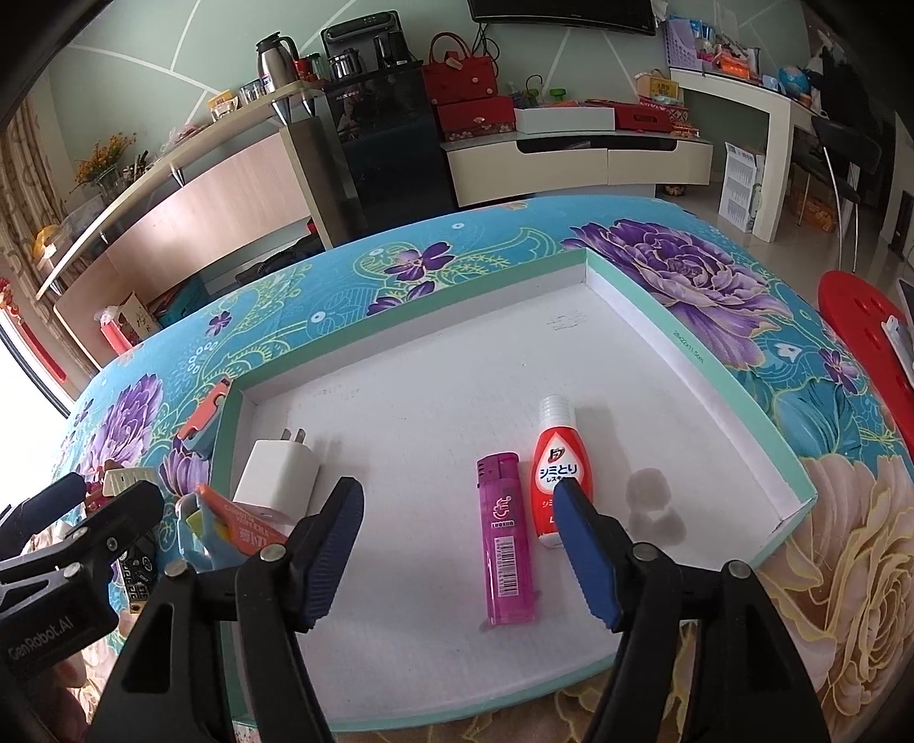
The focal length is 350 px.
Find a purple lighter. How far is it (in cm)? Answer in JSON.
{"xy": [506, 548], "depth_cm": 13.6}
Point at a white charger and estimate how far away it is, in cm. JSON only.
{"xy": [280, 470], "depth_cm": 16.6}
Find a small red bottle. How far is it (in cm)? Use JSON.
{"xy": [560, 455], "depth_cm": 14.8}
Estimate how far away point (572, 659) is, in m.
0.108
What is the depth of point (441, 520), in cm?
16.2
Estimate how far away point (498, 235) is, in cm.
32.3
